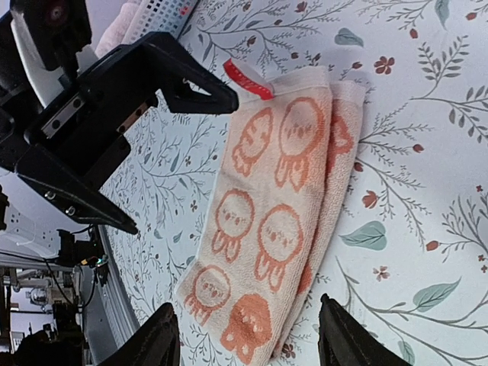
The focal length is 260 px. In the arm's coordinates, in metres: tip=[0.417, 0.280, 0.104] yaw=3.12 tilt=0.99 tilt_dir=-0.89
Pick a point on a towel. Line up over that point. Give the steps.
Towel: at (255, 263)
Going straight down, the gripper lands at: (349, 280)
Error right in the image ≈ -0.077 m
Error up in the image ≈ 0.013 m
Image right, in the arm's axes = (cos(yaw), sin(yaw)) = (cos(3.12), sin(3.12)) = (-1.000, 0.022)
Image up, in the arm's axes = (-sin(yaw), cos(yaw)) = (-0.022, -1.000)
Move = error right * image right + error up * image up = -0.077 * (-1.000, 0.022) + 0.013 * (-0.022, -1.000) = (0.077, -0.015) m
Goal = tip + move = (0.417, 0.280) + (0.077, -0.015) = (0.494, 0.265) m
Distance to move = sqrt(0.077^2 + (-0.015)^2) = 0.078 m
Lined up to begin with (within 0.02 m)? 0.078 >= 0.02, so no
